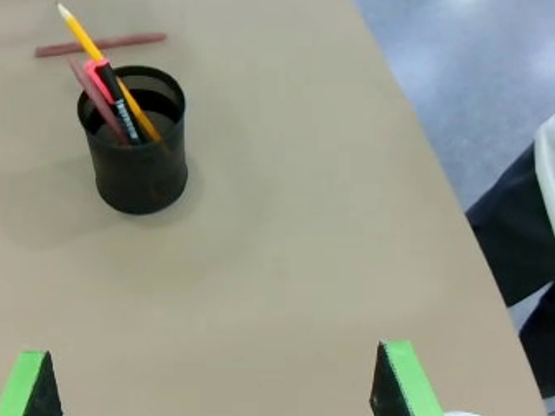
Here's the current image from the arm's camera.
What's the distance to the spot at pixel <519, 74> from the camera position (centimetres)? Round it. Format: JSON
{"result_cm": 204}
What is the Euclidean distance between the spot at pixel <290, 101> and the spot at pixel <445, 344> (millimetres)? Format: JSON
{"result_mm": 274}
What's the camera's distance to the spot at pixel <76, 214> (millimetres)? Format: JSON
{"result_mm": 495}
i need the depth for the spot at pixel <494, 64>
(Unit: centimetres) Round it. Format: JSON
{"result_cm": 205}
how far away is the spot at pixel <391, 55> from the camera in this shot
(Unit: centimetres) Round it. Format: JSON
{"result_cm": 201}
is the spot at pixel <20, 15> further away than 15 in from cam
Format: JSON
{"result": true}
